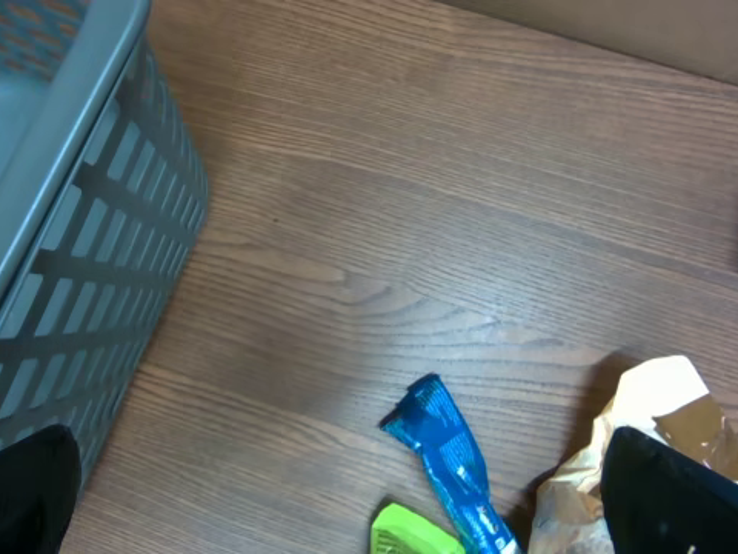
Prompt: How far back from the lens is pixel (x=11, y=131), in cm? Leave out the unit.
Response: 39.5

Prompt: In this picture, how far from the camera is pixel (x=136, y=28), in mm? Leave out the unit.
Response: 146

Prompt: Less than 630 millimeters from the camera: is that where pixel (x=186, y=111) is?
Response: yes

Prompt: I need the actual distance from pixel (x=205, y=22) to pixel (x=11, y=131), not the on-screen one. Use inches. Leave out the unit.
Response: 7.6

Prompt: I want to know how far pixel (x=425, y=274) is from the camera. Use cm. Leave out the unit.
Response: 42.5

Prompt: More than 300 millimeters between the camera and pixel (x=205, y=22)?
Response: yes

